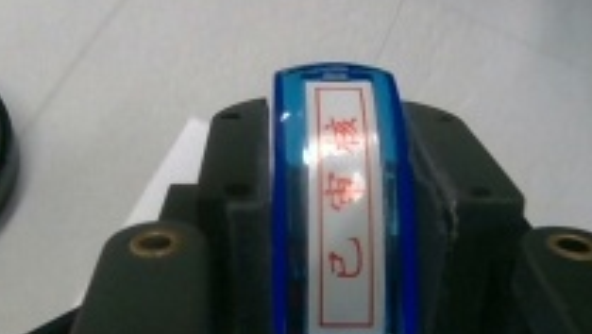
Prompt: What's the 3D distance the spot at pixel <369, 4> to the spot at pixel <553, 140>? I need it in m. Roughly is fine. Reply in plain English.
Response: I'd say 0.09 m.

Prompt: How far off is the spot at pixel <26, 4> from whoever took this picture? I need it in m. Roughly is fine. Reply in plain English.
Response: I'd say 0.21 m.

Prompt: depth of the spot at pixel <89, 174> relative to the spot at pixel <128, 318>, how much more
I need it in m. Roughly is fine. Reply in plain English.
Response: Approximately 0.12 m.

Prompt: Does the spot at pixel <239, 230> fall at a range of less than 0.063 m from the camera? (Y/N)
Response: N

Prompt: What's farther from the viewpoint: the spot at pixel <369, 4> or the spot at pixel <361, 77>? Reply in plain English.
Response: Looks like the spot at pixel <369, 4>.

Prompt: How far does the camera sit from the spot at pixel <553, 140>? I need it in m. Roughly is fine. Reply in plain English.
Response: Roughly 0.23 m.

